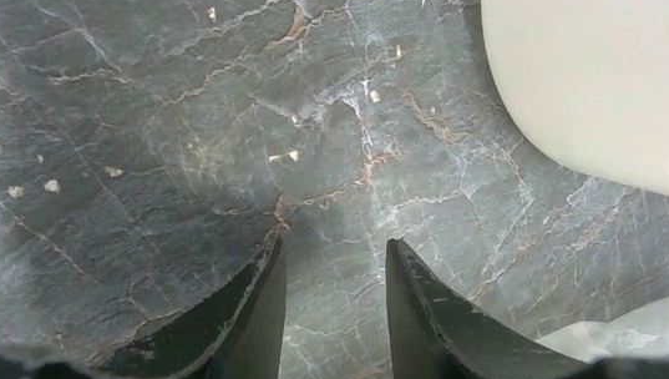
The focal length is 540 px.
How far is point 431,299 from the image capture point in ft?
0.330

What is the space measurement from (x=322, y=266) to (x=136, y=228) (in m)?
0.055

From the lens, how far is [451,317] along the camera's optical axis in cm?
9.2

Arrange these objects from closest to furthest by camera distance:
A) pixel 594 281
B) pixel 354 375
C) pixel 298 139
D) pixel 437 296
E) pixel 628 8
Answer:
pixel 437 296 < pixel 628 8 < pixel 298 139 < pixel 354 375 < pixel 594 281

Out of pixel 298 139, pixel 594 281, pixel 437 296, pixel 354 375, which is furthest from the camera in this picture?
pixel 594 281

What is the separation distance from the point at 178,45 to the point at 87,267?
0.188ft

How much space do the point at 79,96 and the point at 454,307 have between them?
93 mm

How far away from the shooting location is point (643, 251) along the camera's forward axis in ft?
0.838

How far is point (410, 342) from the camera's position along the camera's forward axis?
0.097 meters

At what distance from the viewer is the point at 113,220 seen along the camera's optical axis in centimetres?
13.0

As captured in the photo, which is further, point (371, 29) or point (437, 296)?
point (371, 29)

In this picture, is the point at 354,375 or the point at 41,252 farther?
the point at 354,375

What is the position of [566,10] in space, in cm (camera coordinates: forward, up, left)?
(14.1, 4.7, -6.1)

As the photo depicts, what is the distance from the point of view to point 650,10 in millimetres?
122

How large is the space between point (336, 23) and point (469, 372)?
11.2cm

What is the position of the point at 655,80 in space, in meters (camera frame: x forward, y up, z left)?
(0.127, 0.026, -0.077)

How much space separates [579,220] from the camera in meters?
0.224

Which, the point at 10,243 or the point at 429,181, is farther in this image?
the point at 429,181

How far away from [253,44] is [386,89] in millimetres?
44

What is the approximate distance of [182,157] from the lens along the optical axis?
0.444 ft

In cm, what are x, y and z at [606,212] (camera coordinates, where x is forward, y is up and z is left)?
(23.4, -1.0, -11.9)

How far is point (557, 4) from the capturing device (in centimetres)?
14.2

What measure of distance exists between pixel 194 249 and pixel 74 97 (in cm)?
4.7
